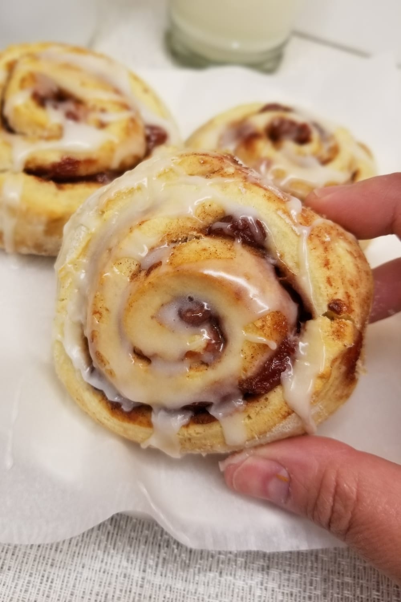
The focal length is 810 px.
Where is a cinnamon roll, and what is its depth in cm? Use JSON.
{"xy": [208, 308], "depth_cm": 22.1}
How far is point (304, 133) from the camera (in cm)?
31.5
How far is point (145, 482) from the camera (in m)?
0.240
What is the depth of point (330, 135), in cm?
32.0
